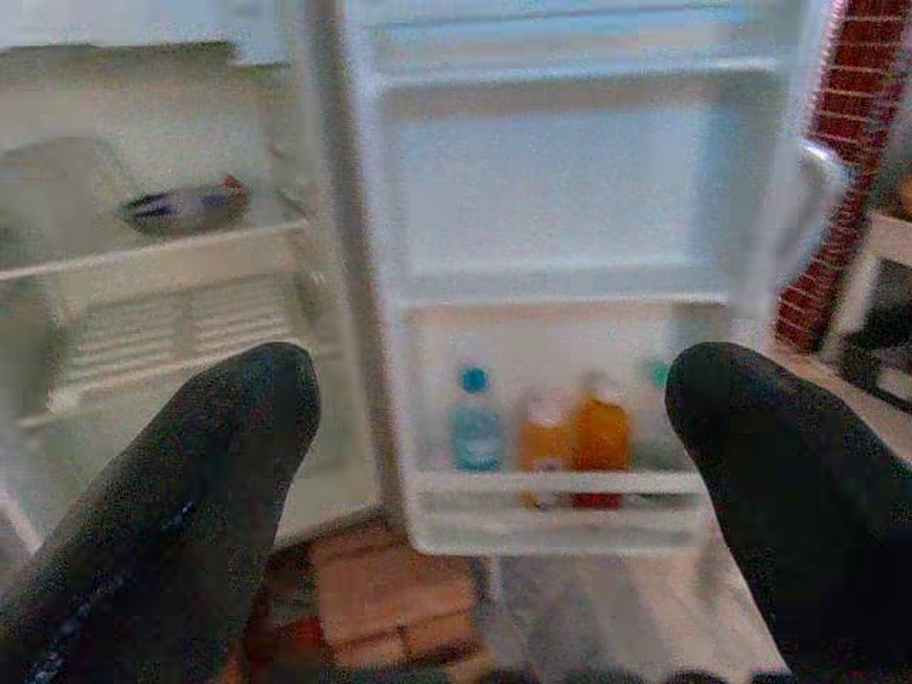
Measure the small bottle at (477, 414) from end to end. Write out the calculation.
True size ≈ 12.2 cm
Edges: (477, 366), (477, 470)
Size in pixels = 470 - 366 = 104 px
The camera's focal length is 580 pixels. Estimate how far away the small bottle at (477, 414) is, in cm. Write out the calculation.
Depth = focal length × true size / size in pixels = 580 × 12.2 / 104 = 68.0 cm
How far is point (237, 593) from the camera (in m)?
0.074
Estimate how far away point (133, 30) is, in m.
0.549
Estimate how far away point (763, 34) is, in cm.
42.9
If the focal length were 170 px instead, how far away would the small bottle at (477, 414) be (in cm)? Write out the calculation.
Depth = focal length × true size / size in pixels = 170 × 12.2 / 104 = 19.9 cm
